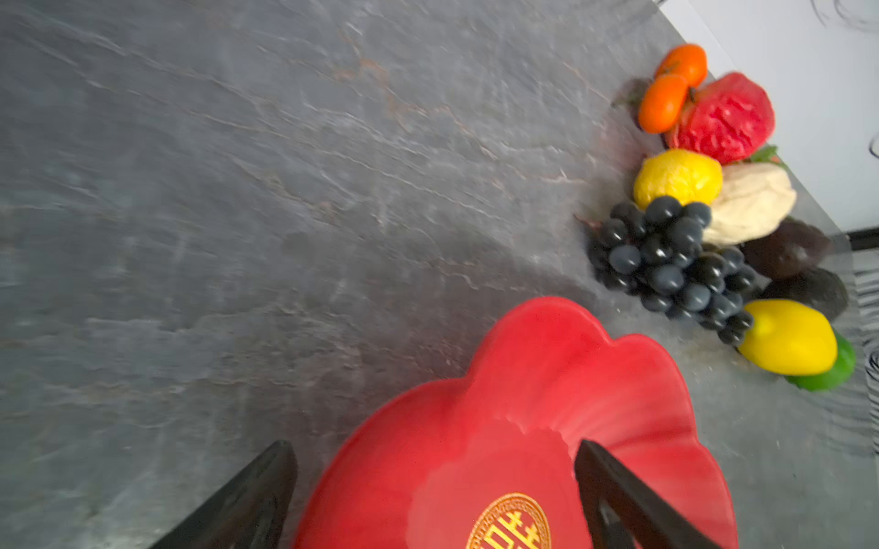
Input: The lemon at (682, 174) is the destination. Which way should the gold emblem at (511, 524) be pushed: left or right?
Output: right
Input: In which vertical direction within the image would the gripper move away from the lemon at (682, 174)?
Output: down
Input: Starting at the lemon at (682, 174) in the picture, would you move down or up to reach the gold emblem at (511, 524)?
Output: down
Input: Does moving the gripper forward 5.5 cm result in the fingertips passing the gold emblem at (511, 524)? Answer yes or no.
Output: yes
